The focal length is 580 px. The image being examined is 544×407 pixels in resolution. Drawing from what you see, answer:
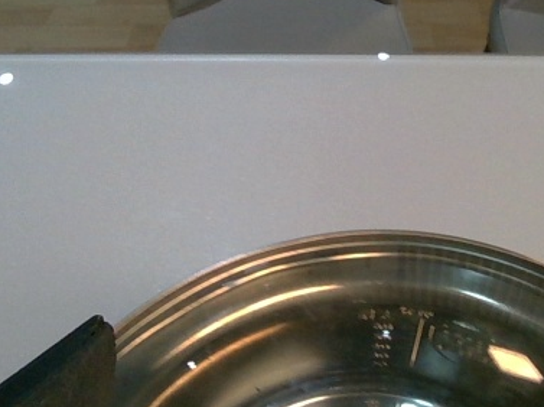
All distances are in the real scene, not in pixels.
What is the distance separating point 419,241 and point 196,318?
0.086 m

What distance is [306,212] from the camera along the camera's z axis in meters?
0.416

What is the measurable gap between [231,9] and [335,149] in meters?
0.767

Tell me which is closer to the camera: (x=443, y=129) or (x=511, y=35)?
(x=443, y=129)

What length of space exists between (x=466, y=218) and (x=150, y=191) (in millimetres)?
235

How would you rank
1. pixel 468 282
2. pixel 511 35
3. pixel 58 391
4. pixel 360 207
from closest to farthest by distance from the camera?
pixel 58 391 → pixel 468 282 → pixel 360 207 → pixel 511 35

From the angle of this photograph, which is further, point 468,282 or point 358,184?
point 358,184

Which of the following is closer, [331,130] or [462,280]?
[462,280]

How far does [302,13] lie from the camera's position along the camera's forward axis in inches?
43.24

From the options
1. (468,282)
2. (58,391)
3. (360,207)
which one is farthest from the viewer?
(360,207)

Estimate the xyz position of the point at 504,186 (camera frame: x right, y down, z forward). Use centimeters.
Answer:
(17.1, -1.2, 41.7)

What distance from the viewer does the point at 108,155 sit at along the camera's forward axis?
0.475m

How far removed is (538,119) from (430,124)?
87 millimetres

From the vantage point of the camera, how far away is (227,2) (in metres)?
1.154

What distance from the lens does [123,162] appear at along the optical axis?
46.7 centimetres

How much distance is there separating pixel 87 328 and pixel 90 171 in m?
0.390

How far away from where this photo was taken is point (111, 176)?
45.7 centimetres

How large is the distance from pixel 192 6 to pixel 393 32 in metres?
0.399

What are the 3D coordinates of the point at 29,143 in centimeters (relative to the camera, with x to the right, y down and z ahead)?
(-20.3, -5.0, 49.3)

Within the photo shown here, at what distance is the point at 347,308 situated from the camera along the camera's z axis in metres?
0.211

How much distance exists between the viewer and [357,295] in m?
0.210

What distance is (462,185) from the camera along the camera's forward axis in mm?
421

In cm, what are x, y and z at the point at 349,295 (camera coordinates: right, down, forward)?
(2.9, 3.4, 20.9)
